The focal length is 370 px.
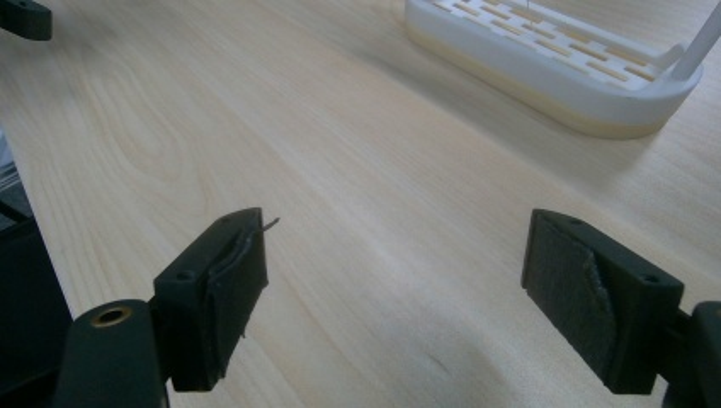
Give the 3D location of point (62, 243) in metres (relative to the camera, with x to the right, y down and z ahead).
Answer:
(-0.138, 0.019, 0.170)

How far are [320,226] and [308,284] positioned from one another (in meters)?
0.027

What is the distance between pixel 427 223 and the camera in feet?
0.527

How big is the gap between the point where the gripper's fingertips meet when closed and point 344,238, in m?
0.050

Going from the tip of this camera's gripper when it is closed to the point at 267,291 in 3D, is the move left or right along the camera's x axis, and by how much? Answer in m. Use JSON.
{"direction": "left", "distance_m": 0.046}

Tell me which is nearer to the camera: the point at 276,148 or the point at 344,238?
the point at 344,238

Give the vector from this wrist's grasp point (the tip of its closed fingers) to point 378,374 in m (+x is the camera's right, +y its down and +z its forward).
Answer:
(-0.002, 0.053, 0.015)

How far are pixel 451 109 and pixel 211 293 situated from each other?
16.9cm

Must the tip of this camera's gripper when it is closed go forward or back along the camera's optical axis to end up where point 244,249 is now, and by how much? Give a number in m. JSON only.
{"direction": "back", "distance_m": 0.033}

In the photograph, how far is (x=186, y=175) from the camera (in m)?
0.189

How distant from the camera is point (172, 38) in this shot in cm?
26.9

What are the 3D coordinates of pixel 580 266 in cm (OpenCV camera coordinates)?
(4.7, 1.3, 7.8)

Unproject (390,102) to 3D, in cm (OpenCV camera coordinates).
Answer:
(1.7, -5.7, 20.8)

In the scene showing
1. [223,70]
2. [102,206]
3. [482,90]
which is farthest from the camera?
[223,70]

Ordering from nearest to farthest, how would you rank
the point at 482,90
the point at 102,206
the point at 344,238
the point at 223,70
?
1. the point at 344,238
2. the point at 102,206
3. the point at 482,90
4. the point at 223,70

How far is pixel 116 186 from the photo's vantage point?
0.188 m

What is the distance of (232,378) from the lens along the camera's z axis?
0.428ft

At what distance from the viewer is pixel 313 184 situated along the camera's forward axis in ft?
0.586

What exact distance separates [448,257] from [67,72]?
0.284 metres

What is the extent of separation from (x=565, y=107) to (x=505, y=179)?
1.97 inches

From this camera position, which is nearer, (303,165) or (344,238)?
(344,238)

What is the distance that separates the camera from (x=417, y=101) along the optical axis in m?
0.207

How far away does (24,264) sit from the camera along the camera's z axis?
0.902ft

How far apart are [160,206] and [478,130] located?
6.42 inches

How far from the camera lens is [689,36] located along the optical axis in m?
0.221

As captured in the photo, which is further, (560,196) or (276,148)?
(276,148)

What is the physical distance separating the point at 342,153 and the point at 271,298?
0.080 m
